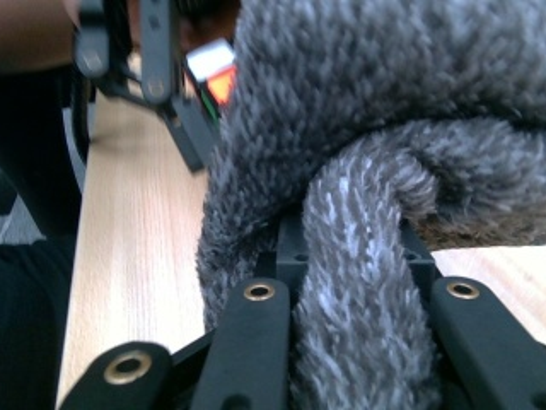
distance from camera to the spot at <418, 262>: 7.7 centimeters
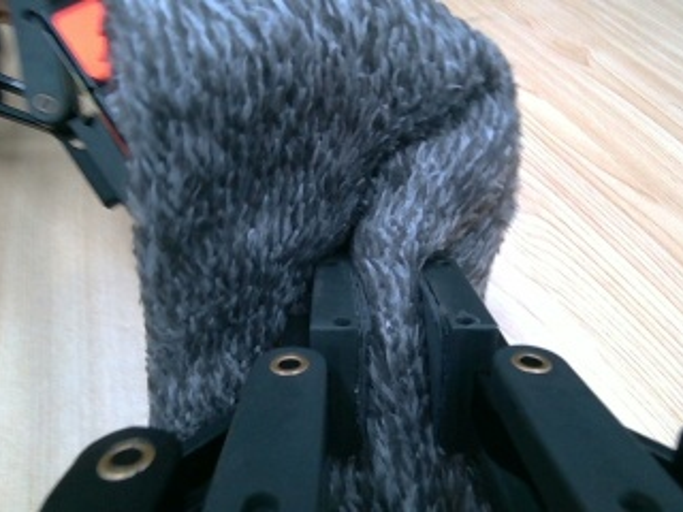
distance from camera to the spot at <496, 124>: 9.1 centimeters
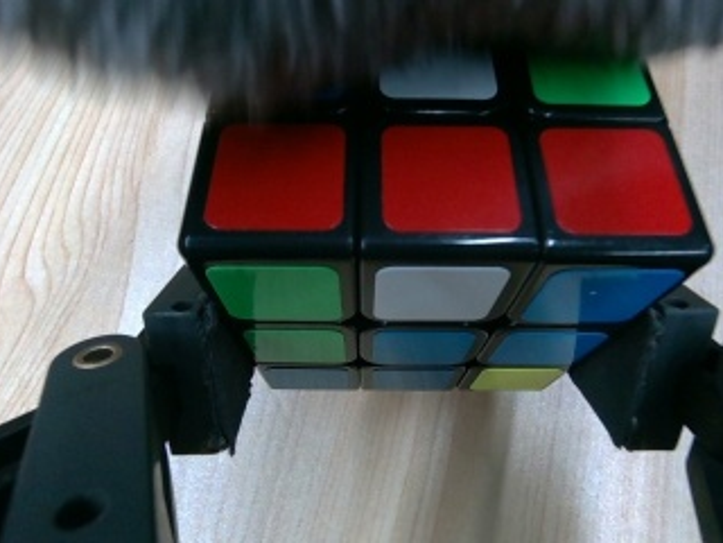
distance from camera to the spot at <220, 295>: 6.9 centimeters
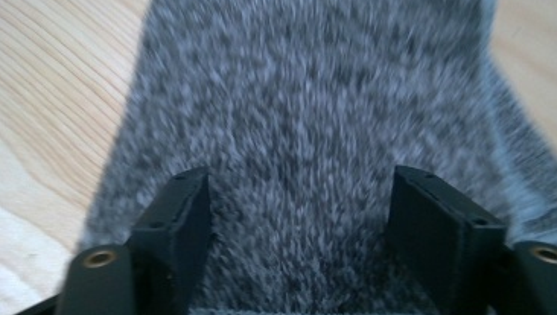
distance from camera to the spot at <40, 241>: 10.5 centimeters
